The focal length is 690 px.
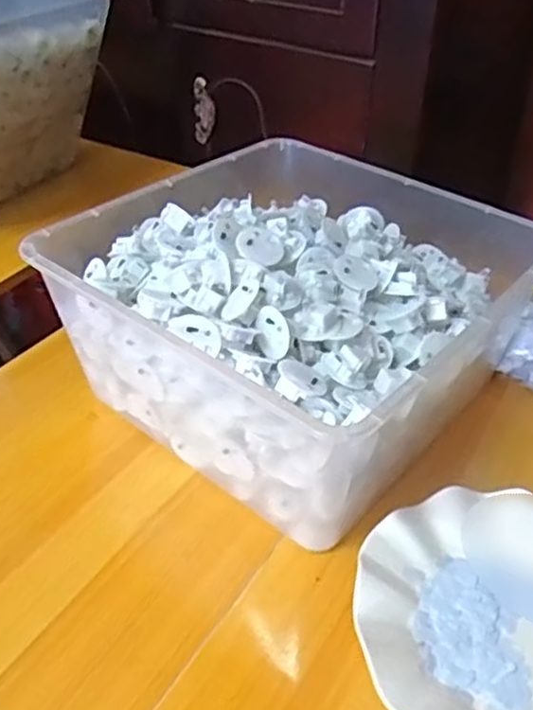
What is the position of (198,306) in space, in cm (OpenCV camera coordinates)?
(-4.4, -3.1, 44.5)

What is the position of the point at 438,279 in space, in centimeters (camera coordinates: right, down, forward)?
(13.5, -5.9, 53.7)

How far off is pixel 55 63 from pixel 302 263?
47.4 centimetres

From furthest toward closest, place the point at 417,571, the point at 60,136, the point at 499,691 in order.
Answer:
the point at 60,136 > the point at 417,571 > the point at 499,691

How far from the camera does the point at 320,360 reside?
1.449 feet

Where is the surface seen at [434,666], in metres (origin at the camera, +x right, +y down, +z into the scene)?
(0.094, 0.175, 0.398)

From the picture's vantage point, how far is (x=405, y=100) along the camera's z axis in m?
0.790

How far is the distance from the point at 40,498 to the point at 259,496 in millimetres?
159

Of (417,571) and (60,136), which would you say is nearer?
(417,571)

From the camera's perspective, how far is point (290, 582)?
446 mm

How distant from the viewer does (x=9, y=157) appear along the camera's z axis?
0.809 metres

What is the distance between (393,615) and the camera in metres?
0.414

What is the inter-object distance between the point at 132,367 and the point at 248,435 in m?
0.107

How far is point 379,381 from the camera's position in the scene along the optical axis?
42.7 centimetres

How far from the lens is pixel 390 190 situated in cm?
60.8

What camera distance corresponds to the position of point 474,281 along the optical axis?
53.8 centimetres

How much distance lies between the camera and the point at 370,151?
0.856 meters

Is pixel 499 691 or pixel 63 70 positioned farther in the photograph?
pixel 63 70

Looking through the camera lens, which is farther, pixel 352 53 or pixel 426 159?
pixel 426 159

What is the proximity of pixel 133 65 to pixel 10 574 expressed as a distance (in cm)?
81.9

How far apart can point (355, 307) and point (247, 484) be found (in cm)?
13.7

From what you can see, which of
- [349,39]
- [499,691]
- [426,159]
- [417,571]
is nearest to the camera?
[499,691]

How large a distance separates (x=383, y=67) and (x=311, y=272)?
428 millimetres
